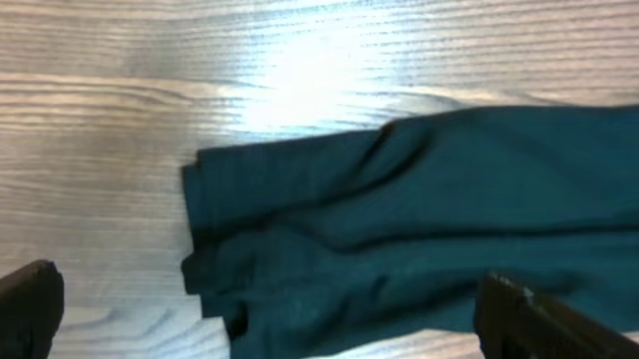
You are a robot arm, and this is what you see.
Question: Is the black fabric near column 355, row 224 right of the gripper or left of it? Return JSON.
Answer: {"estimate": "right"}

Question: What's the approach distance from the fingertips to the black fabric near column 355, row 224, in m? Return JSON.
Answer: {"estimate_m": 0.17}

